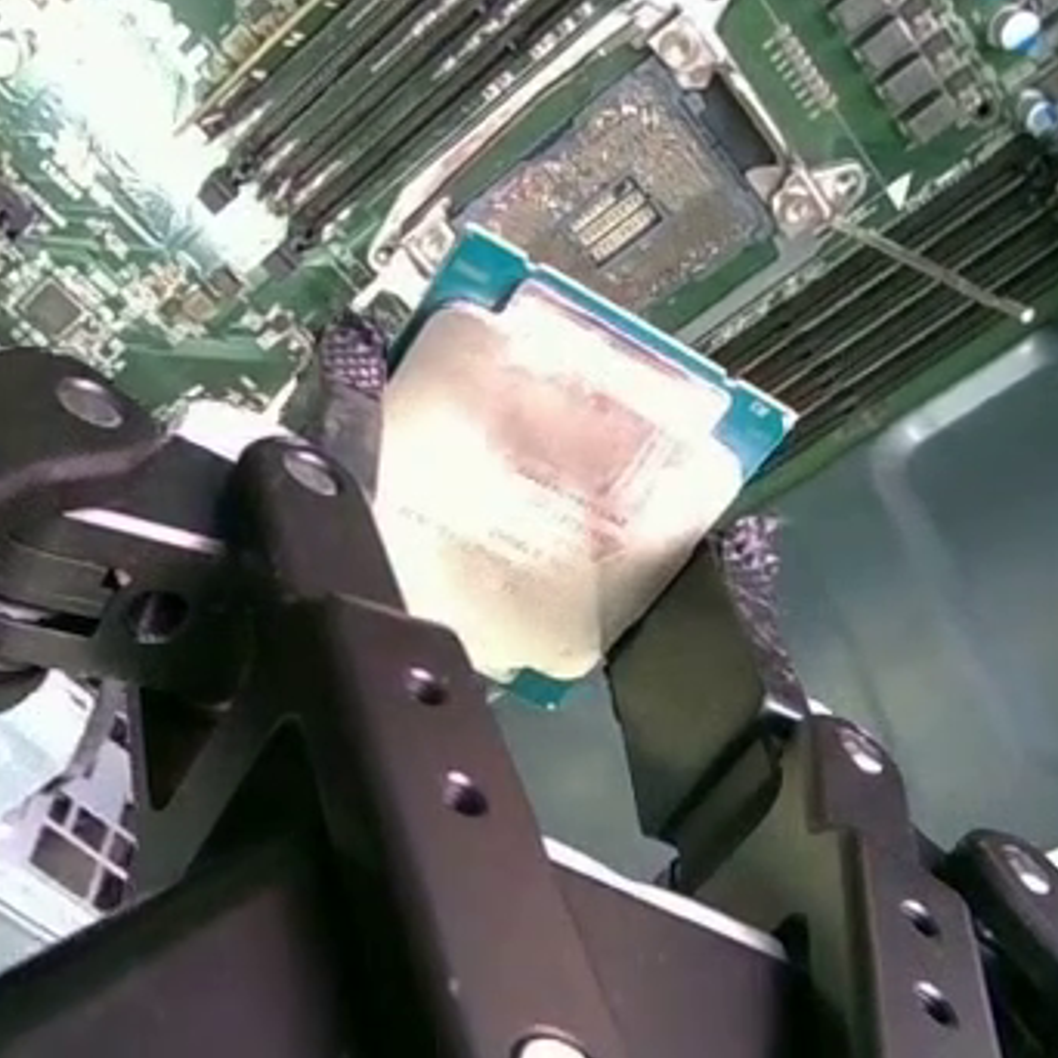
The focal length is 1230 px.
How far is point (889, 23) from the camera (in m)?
0.26
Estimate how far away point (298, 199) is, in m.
0.29
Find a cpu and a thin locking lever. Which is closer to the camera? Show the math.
Cpu: at (576, 468), depth ≈ 14.2 cm
Thin locking lever: at (945, 276), depth ≈ 29.6 cm
Compare the depths: 14.2 < 29.6
Closer to the camera: cpu
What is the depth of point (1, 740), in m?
0.28
